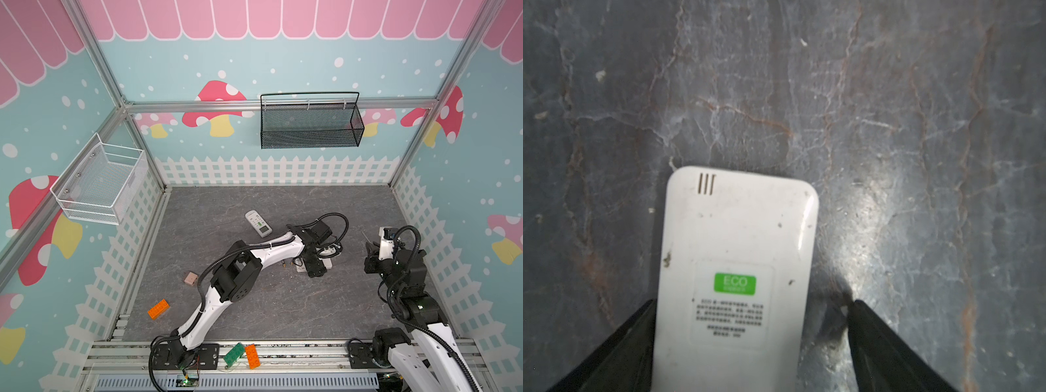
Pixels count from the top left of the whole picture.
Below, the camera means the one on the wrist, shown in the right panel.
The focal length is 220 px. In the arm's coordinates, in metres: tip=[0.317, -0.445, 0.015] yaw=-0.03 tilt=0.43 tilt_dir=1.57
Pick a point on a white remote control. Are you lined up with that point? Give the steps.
White remote control: at (734, 237)
Going straight down, the gripper lands at: (751, 316)
Gap right in the picture: about -0.007 m
Gap up in the picture: about 0.035 m
Picture right, in the arm's axes = (cos(yaw), sin(yaw)) = (cos(-0.03), sin(-0.03)) = (1.000, -0.030)
Picture up, in the arm's axes = (-sin(yaw), cos(yaw)) = (0.030, 1.000)
Move = gap right * picture right + gap up * picture up = -0.007 * (1.000, -0.030) + 0.035 * (0.030, 1.000) = (-0.006, 0.035) m
New position = tip + move = (0.317, -0.445) + (-0.006, 0.035) = (0.311, -0.410) m
Length of the move = sqrt((-0.006)^2 + 0.035^2) = 0.036 m
Lined up (within 0.02 m)? 0.036 >= 0.02, so no
